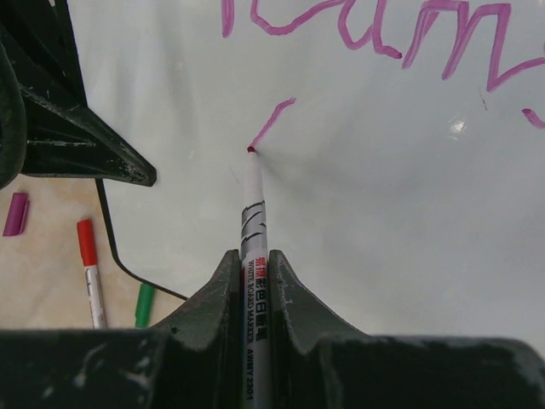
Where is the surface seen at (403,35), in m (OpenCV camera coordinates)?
(0.042, -0.055, 0.119)

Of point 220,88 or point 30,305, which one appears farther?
point 30,305

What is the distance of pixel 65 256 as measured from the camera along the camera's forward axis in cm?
33.7

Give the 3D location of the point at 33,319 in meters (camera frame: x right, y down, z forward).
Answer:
(-0.224, 0.108, 0.339)

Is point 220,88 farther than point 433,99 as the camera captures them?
Yes

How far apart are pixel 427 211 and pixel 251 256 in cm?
8.9

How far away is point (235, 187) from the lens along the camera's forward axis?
19.7cm

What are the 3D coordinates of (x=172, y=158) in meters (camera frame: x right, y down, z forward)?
(-0.054, -0.024, 0.196)

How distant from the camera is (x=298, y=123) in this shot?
0.156 m

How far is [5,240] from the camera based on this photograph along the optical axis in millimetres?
340

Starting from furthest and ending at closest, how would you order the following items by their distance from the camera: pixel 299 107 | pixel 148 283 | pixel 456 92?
1. pixel 148 283
2. pixel 299 107
3. pixel 456 92

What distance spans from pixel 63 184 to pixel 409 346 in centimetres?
36.8

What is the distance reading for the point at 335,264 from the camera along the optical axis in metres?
0.217

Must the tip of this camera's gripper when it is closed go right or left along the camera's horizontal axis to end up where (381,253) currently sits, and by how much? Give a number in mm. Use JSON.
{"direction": "right", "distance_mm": 64}

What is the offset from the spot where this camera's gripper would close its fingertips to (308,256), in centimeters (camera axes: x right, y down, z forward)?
(2.7, 1.0, 7.2)

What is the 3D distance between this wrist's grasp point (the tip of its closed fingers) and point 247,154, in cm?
5.4

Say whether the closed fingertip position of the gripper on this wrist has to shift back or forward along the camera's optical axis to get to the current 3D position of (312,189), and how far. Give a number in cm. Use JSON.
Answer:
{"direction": "forward", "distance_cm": 3.1}

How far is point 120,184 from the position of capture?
8.96 inches

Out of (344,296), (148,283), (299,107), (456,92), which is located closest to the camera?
(456,92)

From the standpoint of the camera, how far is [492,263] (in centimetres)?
17.7

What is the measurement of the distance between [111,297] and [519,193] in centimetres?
32.3

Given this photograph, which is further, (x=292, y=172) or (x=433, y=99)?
(x=292, y=172)

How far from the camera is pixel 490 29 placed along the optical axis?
111 millimetres

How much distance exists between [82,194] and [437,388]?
1.181ft

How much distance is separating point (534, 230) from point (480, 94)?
0.233 ft

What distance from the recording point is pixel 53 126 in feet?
0.622

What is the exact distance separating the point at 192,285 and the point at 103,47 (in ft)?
0.619
